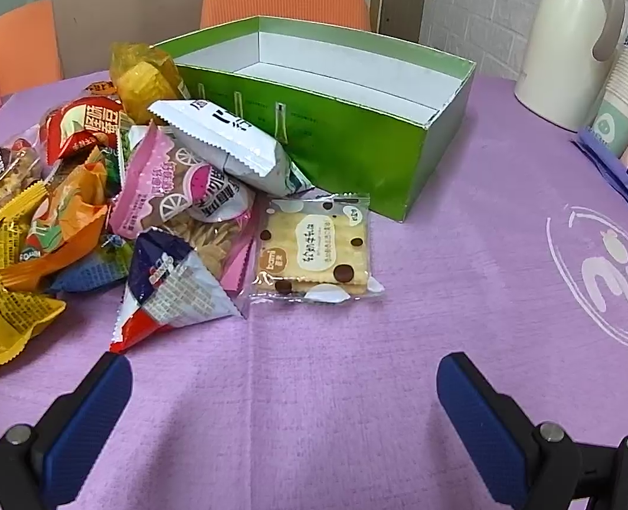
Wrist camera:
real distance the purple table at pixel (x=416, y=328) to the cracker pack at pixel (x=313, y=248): 6 centimeters
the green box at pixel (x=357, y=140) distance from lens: 20 centimeters
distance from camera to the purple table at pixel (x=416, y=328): 17 centimeters
